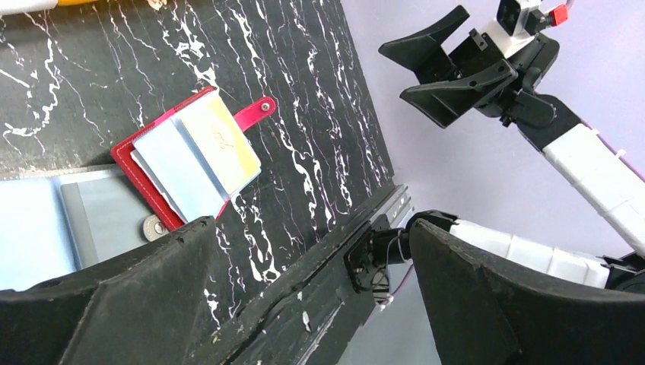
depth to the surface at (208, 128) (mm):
317
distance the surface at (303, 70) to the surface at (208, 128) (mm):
273
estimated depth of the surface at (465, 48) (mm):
434
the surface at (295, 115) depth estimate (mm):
490
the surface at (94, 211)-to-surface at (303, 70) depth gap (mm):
317
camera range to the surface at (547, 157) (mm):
438
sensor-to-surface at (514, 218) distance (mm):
743
